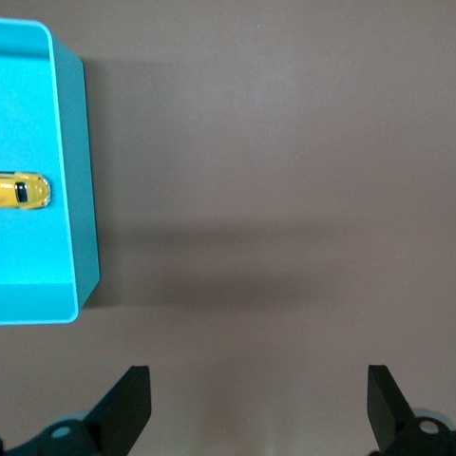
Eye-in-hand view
### Do you have the car in sight? (yes/no)
yes

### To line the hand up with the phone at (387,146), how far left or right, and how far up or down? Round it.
phone not found

